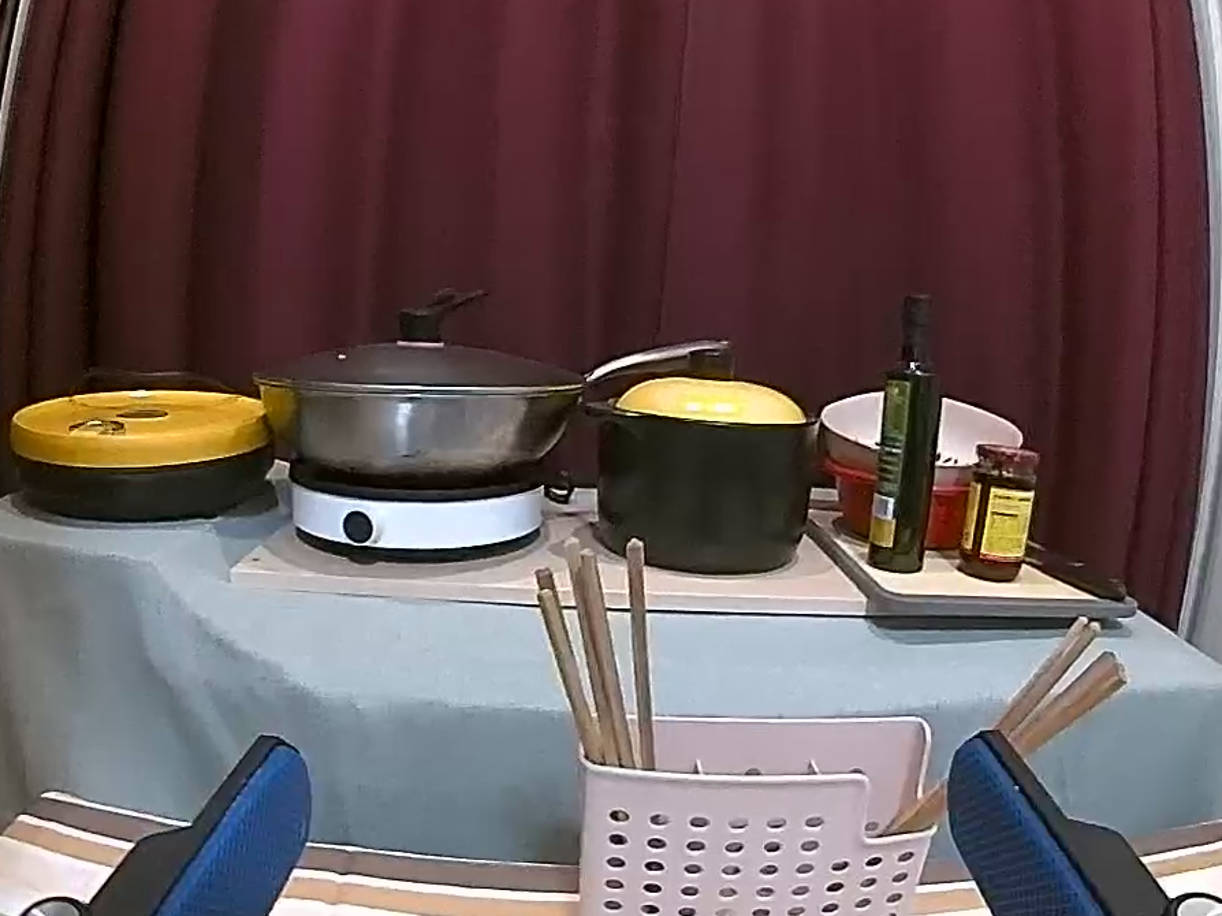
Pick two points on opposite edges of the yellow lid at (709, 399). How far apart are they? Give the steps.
Real span ≈ 16.8 cm
Edges: (626, 392), (800, 407)
Span in the image = √((800 − 626)² + (407 − 392)²) = 175 px
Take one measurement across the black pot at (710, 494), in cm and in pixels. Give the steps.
Real span ≈ 20.4 cm
Edges: (599, 486), (808, 500)
Span in the image = √((808 − 599)² + (500 − 486)²) = 209 px
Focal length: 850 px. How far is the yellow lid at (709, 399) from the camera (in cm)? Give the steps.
Depth = focal length × real span / span in the image = 850 × 16.8 / 175 = 81.6 cm
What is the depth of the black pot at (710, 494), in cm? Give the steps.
Depth = focal length × real span / span in the image = 850 × 20.4 / 209 = 83.0 cm
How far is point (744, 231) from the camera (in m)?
1.071
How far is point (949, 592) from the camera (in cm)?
73.5
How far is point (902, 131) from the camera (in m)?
1.063
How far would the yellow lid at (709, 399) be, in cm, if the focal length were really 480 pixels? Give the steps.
Depth = focal length × real span / span in the image = 480 × 16.8 / 175 = 46.1 cm
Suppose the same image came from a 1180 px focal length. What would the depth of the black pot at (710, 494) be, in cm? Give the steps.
Depth = focal length × real span / span in the image = 1180 × 20.4 / 209 = 115.2 cm
